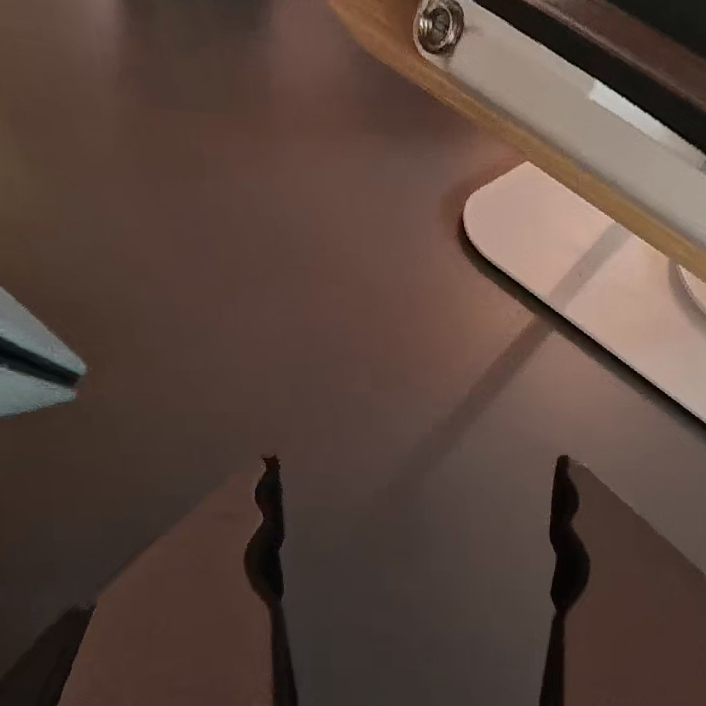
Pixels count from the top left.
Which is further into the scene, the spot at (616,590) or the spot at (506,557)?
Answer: spot at (506,557)
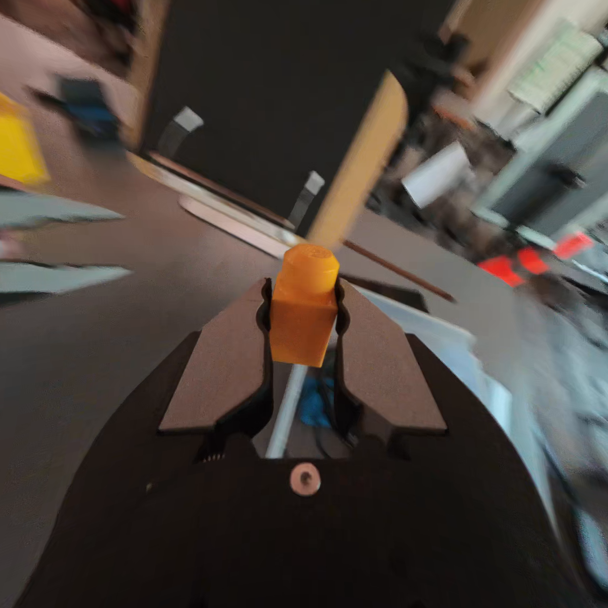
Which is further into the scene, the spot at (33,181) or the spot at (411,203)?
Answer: spot at (411,203)
